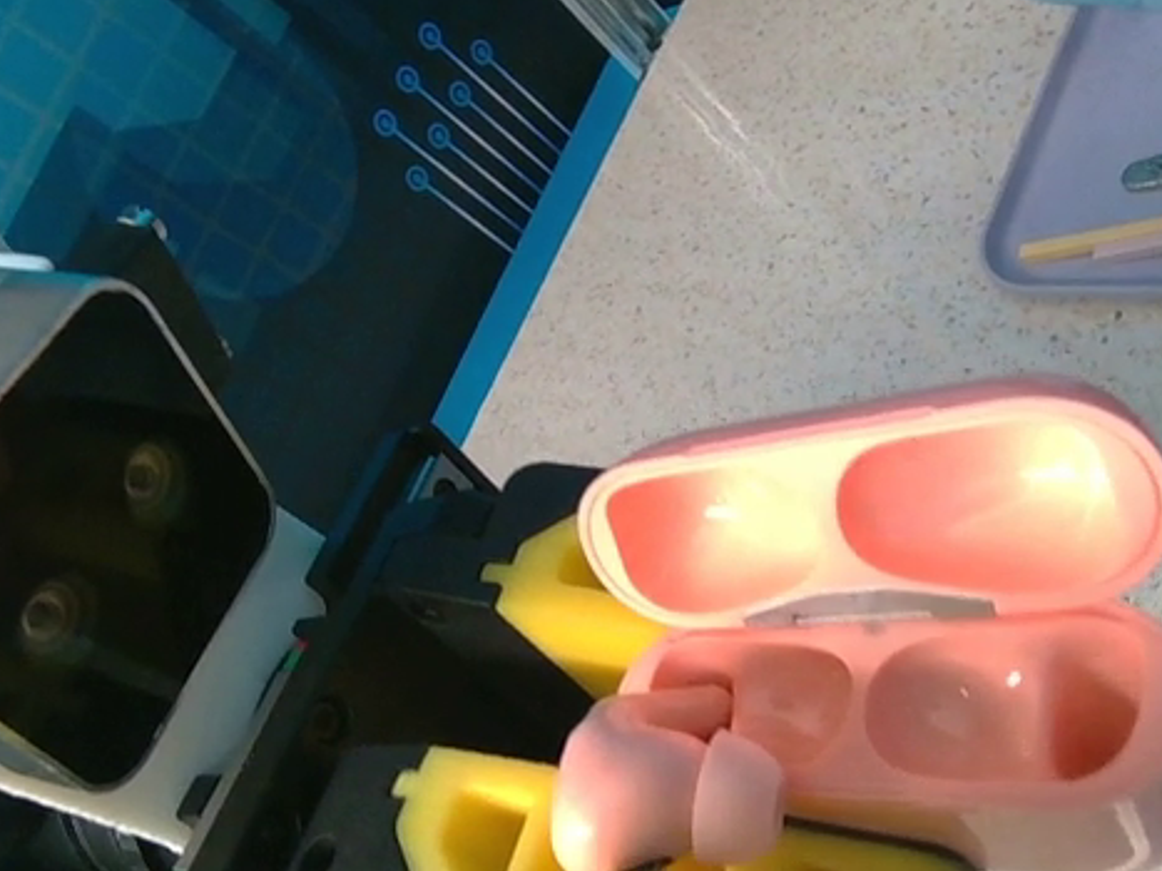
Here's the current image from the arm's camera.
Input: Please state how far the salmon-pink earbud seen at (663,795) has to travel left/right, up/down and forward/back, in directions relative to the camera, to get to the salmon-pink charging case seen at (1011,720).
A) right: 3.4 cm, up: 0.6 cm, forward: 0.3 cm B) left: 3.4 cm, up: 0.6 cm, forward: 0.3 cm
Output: A
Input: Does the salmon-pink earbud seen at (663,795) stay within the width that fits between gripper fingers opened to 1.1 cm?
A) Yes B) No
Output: B
